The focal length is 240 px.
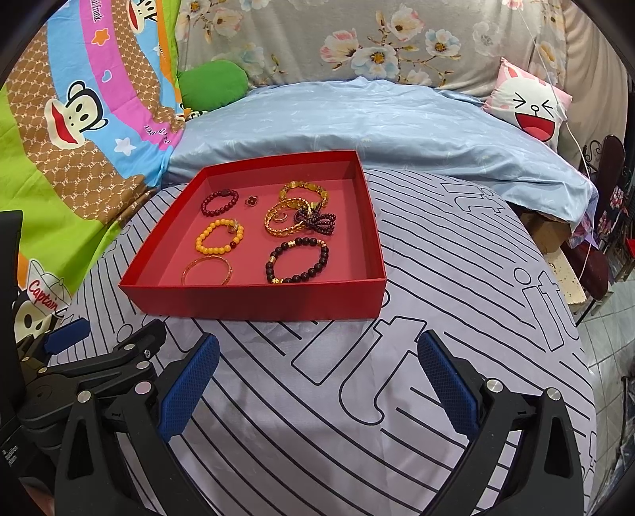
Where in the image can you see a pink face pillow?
(532, 105)

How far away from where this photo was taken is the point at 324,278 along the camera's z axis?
228mm

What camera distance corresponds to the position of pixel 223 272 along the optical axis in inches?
9.64

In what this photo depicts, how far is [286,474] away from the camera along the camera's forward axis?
0.393 ft

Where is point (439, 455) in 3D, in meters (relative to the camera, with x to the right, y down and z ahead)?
(0.082, 0.128, 0.116)

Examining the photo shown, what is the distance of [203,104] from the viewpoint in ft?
2.588

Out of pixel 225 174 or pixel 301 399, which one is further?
pixel 225 174

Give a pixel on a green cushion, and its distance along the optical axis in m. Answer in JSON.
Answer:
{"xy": [212, 85], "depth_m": 0.775}

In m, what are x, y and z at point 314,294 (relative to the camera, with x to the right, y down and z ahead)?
(-0.003, 0.019, 0.169)

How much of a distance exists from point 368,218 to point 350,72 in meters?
1.091

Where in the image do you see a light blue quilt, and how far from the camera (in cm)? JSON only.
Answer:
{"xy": [377, 127], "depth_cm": 44.3}

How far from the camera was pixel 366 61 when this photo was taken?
2.718ft

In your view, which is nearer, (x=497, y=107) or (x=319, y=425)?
(x=319, y=425)

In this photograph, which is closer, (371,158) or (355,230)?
(355,230)

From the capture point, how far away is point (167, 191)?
0.403 metres

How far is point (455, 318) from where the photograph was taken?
186 mm

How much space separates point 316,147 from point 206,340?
0.429 m

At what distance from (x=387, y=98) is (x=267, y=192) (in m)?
0.656

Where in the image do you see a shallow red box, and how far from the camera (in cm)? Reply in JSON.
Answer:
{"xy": [254, 303], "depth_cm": 18.1}

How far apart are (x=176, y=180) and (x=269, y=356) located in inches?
20.19

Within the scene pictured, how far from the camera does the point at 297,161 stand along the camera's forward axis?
333 millimetres
